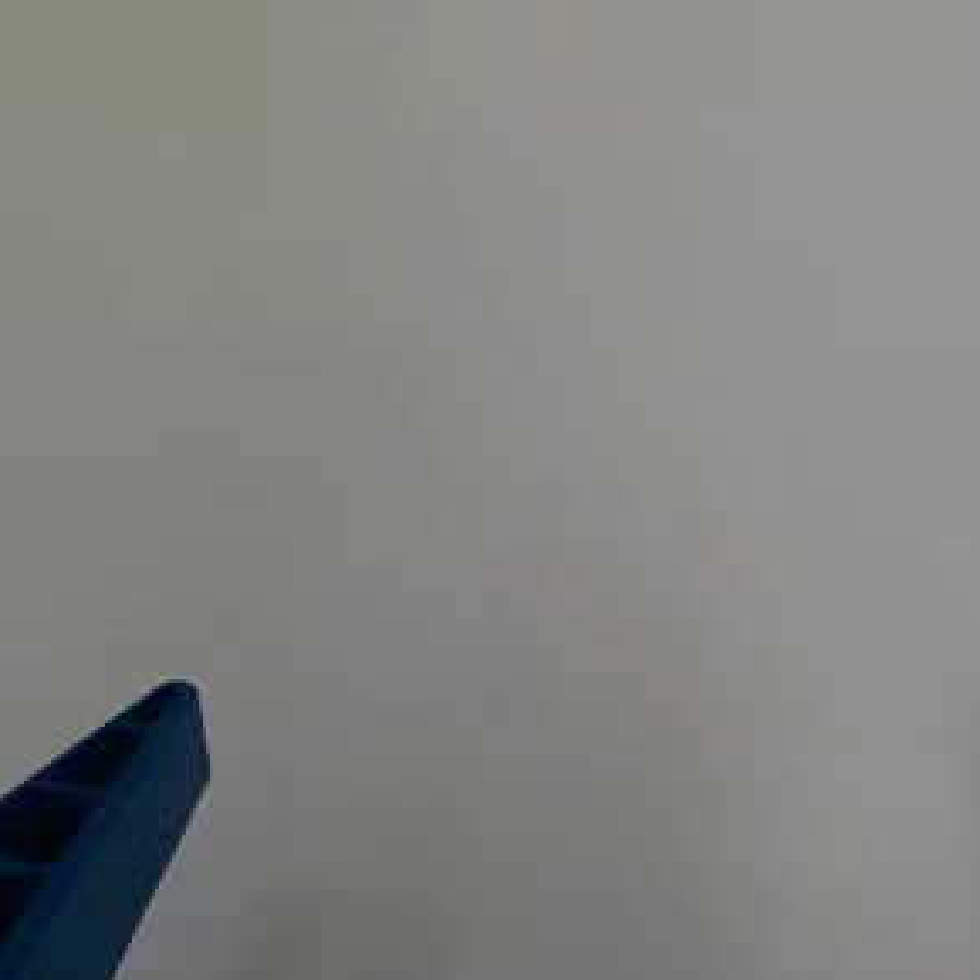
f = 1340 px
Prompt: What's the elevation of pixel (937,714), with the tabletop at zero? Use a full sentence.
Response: Relative to the tabletop, the height of pixel (937,714) is 0.0 centimetres.

